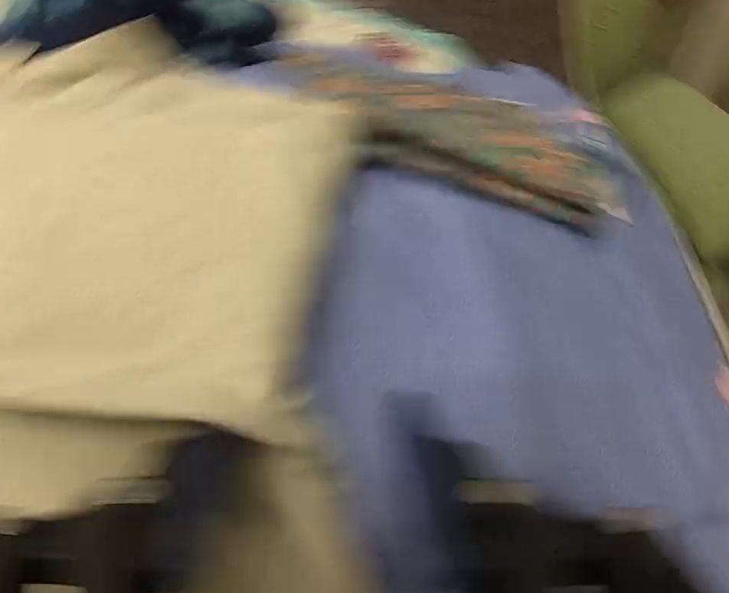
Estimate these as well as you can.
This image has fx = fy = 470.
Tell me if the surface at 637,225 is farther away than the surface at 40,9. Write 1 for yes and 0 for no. 1
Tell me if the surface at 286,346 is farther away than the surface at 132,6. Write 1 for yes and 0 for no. 0
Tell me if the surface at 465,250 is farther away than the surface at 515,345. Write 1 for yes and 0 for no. 1
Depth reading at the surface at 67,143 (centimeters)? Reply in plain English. Looks like 17.6 centimetres.
